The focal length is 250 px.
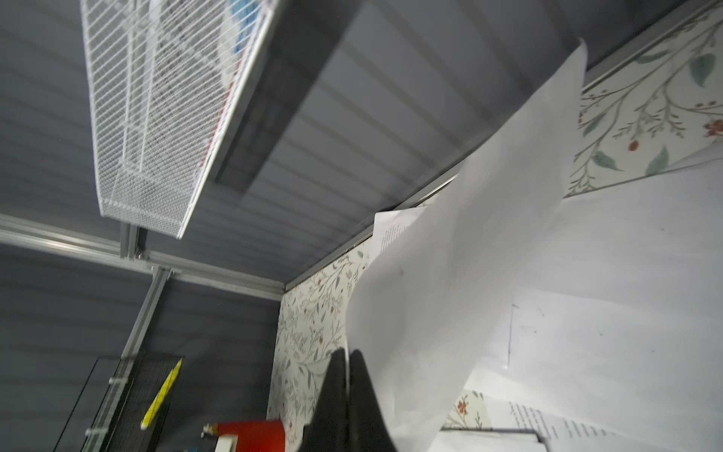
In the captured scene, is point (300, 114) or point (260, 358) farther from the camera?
point (260, 358)

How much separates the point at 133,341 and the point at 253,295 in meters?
0.333

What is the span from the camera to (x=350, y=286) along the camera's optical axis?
0.588 meters

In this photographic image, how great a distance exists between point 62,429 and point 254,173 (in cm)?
65.4

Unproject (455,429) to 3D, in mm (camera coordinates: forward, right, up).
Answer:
(316, 133, -245)

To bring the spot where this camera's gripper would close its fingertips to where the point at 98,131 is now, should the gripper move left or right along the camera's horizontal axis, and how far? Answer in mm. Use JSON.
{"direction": "left", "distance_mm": 247}

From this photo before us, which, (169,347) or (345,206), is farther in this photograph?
(169,347)

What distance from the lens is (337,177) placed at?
500mm

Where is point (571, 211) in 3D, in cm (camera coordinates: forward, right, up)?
(28.7, 25.3, 0.9)

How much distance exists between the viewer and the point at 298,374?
0.655m

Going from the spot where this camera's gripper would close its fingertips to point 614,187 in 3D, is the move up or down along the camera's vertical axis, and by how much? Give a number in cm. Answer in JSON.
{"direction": "up", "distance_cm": 8.3}

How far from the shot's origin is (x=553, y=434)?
24.4cm

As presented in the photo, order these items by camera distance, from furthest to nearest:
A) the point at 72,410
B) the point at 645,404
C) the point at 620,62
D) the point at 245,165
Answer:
the point at 72,410, the point at 245,165, the point at 620,62, the point at 645,404

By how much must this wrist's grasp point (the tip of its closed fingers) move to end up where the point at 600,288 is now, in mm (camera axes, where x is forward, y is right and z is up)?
(155, 248, -12)

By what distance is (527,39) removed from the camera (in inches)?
12.21

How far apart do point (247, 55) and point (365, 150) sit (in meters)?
0.271

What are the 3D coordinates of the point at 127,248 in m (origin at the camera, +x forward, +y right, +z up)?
(0.665, -0.581, -0.068)

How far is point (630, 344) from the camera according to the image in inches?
8.76

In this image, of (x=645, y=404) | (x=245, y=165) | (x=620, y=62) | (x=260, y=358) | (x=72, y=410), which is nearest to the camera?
(x=645, y=404)

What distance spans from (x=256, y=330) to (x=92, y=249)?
19.38 inches

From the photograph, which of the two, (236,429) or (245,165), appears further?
(236,429)

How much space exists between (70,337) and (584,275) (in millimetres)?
978

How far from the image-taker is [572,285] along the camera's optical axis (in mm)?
267

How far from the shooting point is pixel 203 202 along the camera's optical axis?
1.835 ft

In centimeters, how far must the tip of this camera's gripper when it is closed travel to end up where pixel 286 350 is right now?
74.1

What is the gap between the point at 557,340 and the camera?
0.263 meters

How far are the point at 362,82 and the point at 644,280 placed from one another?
1.175 ft
